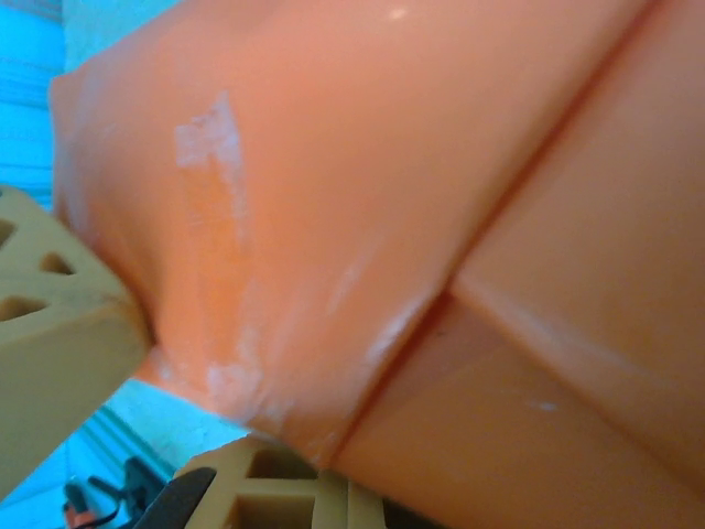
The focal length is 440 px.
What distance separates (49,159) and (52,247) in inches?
22.85

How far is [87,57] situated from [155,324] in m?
0.51

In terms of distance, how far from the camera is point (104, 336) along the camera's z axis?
6.8 cm

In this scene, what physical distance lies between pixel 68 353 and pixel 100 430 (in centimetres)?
56.8

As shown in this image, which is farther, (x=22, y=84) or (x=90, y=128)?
(x=22, y=84)

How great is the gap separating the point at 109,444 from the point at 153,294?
551 millimetres

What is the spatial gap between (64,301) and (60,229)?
2.0cm

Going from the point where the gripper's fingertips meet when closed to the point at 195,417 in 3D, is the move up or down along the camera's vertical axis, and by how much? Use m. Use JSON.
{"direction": "down", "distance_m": 0.101}

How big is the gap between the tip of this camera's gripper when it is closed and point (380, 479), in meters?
0.04

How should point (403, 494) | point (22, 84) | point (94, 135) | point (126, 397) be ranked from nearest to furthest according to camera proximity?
1. point (403, 494)
2. point (94, 135)
3. point (126, 397)
4. point (22, 84)

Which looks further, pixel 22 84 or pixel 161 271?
pixel 22 84

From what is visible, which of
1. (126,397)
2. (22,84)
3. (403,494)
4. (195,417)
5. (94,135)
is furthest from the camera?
(22,84)

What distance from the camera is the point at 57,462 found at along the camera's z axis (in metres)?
0.62

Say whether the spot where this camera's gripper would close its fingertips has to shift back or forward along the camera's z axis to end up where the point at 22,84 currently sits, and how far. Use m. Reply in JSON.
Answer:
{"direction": "forward", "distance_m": 0.415}

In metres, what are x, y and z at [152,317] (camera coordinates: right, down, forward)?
(-0.034, 0.010, 0.075)

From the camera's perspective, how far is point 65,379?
2.61 inches

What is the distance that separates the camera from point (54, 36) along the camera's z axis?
519mm

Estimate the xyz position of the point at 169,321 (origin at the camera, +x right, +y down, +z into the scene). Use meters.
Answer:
(-0.030, 0.010, 0.072)

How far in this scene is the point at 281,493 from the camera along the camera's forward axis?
2.34 inches

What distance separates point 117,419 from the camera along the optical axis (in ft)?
1.62

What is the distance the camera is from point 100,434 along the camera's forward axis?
0.53m

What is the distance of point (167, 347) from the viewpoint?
7.3cm

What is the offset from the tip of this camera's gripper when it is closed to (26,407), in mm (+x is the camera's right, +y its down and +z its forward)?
(-48, -13, -31)

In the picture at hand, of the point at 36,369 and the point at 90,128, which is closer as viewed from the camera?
the point at 36,369

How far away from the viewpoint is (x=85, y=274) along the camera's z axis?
0.238 ft

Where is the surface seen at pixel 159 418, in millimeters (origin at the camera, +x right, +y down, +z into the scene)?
(-187, 153, 422)
